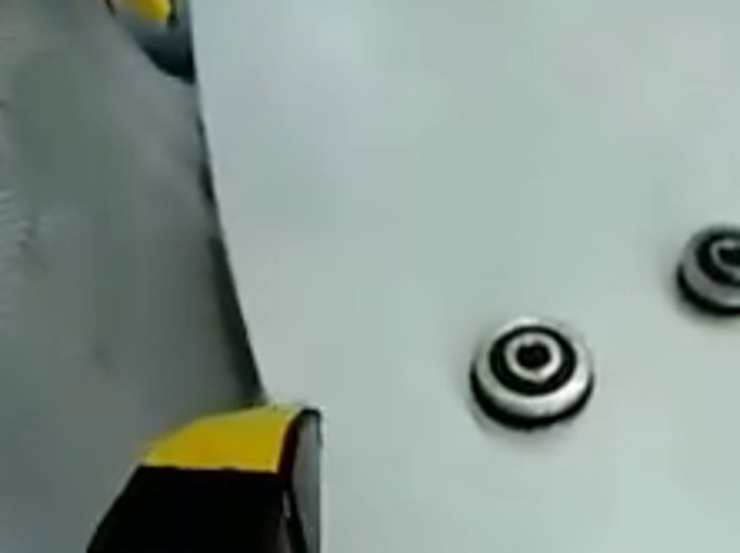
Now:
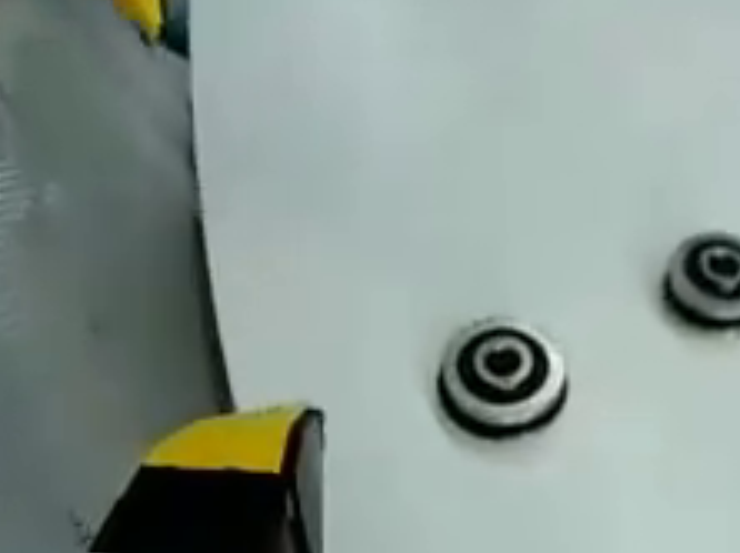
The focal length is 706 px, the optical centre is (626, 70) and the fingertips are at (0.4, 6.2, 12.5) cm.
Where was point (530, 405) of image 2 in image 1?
[559, 397]
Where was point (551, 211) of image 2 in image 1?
[563, 211]
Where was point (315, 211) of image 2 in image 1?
[322, 216]
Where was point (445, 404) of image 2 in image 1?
[477, 398]
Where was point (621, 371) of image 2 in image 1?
[640, 362]
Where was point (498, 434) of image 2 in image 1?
[529, 425]
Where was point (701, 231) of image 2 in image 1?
[711, 224]
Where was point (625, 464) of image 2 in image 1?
[644, 456]
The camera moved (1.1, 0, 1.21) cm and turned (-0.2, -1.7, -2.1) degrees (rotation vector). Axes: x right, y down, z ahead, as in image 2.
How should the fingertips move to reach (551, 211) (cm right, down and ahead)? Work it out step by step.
Same point in image 1: (563, 211)
Lens distortion: small
Without the rotation = (563, 211) rotated by (0.2, 1.7, 2.1) degrees = (579, 206)
Shift in x = 579 − 551 = 28 px
Pixels from centre = 579 − 626 = -47 px
Depth = (focal length × move right − pixels from centre × move ahead) ÷ shift = (706 × 1.1 − (-47) × 1.21) ÷ 28 = (776.6 − (-56.87)) ÷ 28 = 833.47 ÷ 28 = 29.8 cm
Right of the camera ≈ -3.2 cm
Down from the camera ≈ 6.1 cm
From the fingertips = (right, down, depth) − fingertips = (-3.2, 6.1, 29.8) − (0.4, 6.2, 12.5) = (-3.6, -0.1, 17.3) cm
Would the fingertips close on that exact spot? no
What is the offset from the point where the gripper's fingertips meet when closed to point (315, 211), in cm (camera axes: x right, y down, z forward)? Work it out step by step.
Same point in image 1: (322, 216)
Lens distortion: too large to triangulate
Estimated depth ≈ 28.3 cm
Right of the camera ≈ -13.6 cm
Down from the camera ≈ 6.2 cm
From the fingertips = (right, down, depth) − fingertips = (-13.6, 6.2, 28.3) − (0.4, 6.2, 12.5) = (-14.0, 0.0, 15.8) cm
Would the fingertips close on that exact spot? no
